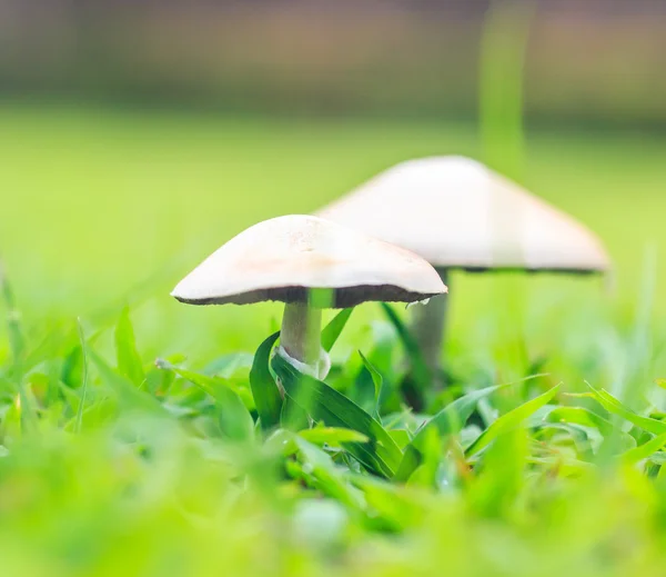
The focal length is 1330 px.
<question>Which would the camera see as farther away: the mushroom stem at [432, 329] or the spot at pixel [392, 465]?</question>
<answer>the mushroom stem at [432, 329]</answer>
<question>is the mushroom cap at [466, 219] nearer to camera compared to the mushroom underside at [304, 296]
Return a boolean.</question>
<answer>false</answer>
<question>Please determine how far apart the spot at pixel [1, 393] and the mushroom cap at [466, 219] are.</question>
<answer>138mm</answer>
<question>Which one is less deep in the scene, the green leaf at [341, 417] or the spot at pixel [431, 236]?</question>
<answer>the green leaf at [341, 417]</answer>
<question>camera to the spot at pixel [1, 393] distance pls</question>
<answer>316mm</answer>
<question>How far are the mushroom stem at [432, 329] and the mushroom underside at [304, 296] from each other?</question>
<answer>120mm</answer>
